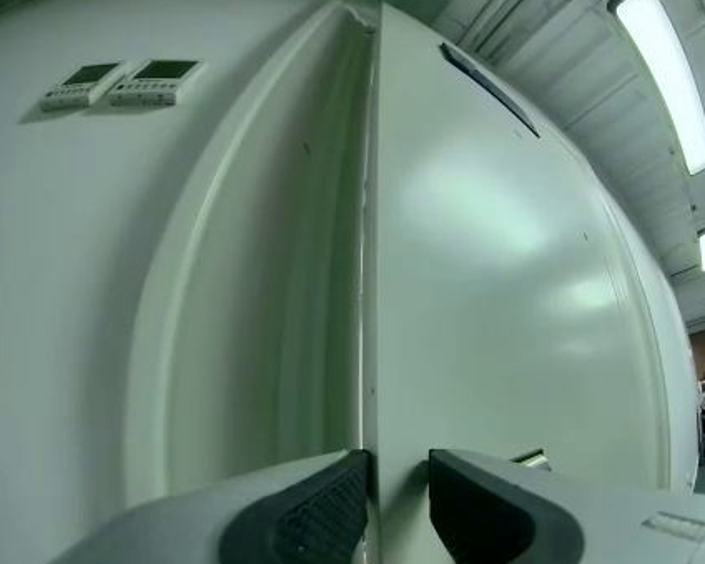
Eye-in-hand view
door in view = yes
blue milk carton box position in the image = no blue milk carton box in view
